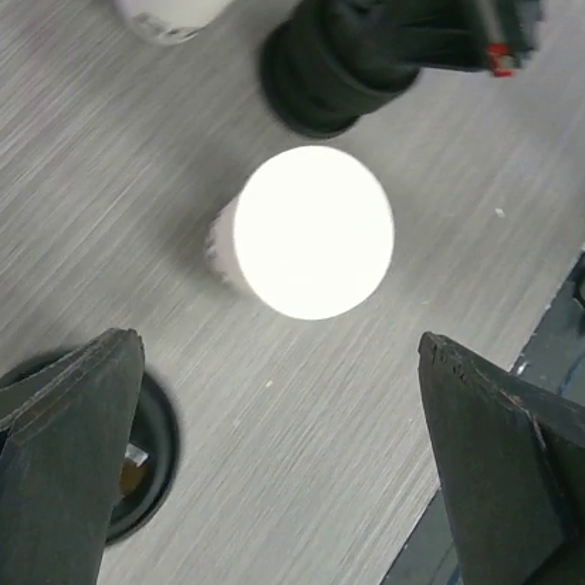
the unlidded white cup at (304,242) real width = 8.8 cm
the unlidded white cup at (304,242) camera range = 28.4 cm
